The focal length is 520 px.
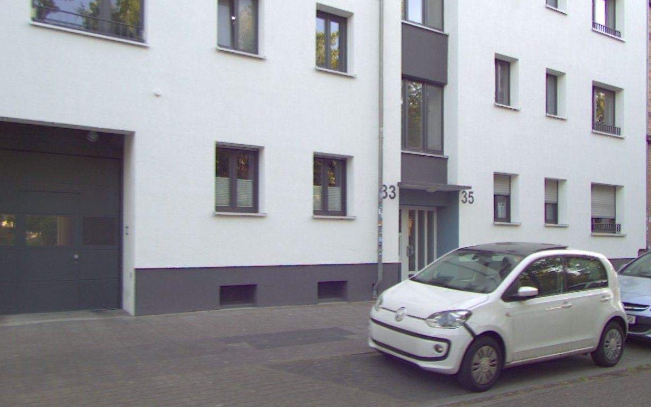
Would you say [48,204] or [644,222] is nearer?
[48,204]

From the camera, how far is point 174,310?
901cm

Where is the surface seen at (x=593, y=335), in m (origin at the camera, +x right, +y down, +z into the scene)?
(3.42, 1.62, 6.59)

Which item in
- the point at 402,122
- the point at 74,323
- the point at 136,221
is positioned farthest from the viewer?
the point at 402,122

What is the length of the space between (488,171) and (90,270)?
379 inches

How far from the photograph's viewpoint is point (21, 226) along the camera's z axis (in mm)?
8784

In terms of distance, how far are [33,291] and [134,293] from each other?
1.82 m

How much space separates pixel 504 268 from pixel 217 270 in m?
5.40

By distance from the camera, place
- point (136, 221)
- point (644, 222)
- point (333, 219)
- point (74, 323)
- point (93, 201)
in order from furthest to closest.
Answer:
point (644, 222) > point (333, 219) > point (93, 201) > point (136, 221) > point (74, 323)

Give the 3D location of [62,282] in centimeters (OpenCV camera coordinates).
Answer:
(-468, 134, 911)

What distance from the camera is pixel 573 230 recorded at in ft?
50.6

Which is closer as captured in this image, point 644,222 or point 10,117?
point 10,117

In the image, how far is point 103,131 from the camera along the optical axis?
10.1 metres

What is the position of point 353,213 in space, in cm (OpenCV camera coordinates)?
(59, 21, 1117)

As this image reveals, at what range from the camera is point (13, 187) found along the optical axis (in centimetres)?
874

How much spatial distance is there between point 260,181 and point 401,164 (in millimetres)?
3847

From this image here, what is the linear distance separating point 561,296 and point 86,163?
802cm

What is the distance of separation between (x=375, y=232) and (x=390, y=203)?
91 cm

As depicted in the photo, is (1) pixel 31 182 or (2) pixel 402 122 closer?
(1) pixel 31 182

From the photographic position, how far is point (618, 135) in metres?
16.9

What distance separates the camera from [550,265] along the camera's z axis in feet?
20.7

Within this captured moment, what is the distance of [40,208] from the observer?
29.5ft

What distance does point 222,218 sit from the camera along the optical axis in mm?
9582
